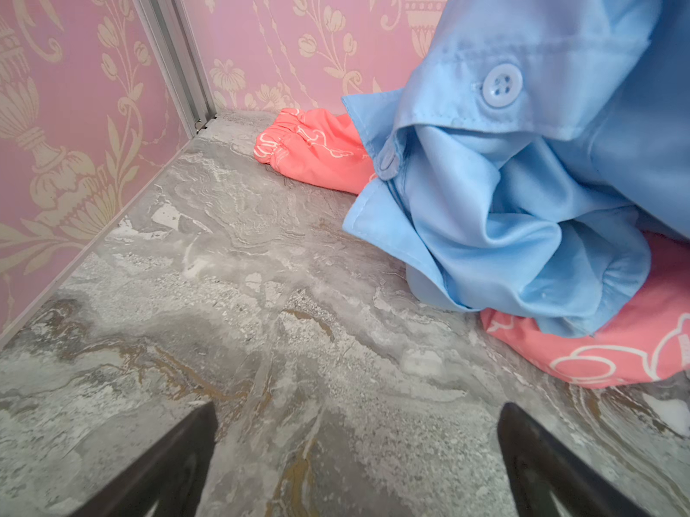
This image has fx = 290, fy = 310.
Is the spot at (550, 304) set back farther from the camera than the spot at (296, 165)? No.
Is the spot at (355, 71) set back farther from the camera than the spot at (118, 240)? Yes.
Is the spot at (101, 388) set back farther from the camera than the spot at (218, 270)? No.
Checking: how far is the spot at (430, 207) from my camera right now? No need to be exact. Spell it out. Thirteen centimetres.
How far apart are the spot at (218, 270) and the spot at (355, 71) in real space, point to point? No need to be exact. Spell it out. Thirty centimetres.
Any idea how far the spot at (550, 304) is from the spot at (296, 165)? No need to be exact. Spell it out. Twenty-three centimetres.
